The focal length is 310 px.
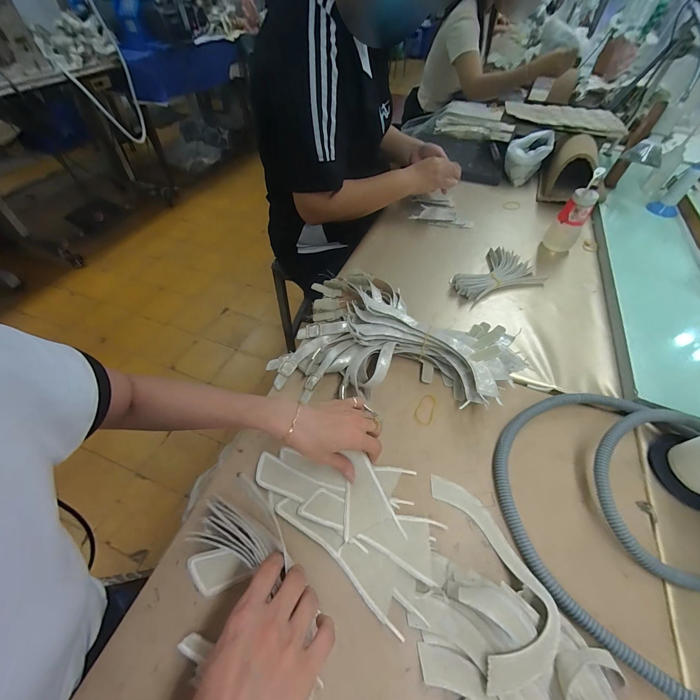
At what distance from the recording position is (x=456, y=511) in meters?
0.39

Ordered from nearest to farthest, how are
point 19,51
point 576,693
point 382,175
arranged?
point 576,693, point 382,175, point 19,51

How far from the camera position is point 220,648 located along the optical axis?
219mm

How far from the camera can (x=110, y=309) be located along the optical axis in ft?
5.30

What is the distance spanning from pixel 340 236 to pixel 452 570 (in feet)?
2.42

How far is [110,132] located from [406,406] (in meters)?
2.56

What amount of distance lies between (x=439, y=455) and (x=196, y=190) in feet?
7.29

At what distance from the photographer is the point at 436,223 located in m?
0.77

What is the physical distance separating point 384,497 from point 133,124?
2812 mm

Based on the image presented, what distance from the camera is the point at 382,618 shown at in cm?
32.2

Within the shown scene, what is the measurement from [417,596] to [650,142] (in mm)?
1026

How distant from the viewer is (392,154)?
33.52 inches

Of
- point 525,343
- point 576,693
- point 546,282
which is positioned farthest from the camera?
point 546,282

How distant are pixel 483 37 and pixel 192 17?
1664mm

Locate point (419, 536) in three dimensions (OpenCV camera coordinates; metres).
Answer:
(0.080, 0.216, 0.363)

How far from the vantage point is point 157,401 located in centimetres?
35.9

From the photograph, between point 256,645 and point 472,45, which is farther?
point 472,45

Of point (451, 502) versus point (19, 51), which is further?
point (19, 51)

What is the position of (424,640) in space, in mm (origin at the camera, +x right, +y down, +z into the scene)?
(74, 289, 312)

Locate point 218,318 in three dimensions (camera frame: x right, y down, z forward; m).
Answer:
(-0.654, -0.156, 1.563)

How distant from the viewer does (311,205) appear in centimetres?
68.1

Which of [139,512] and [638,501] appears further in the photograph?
[139,512]

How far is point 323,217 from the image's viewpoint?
0.72 meters
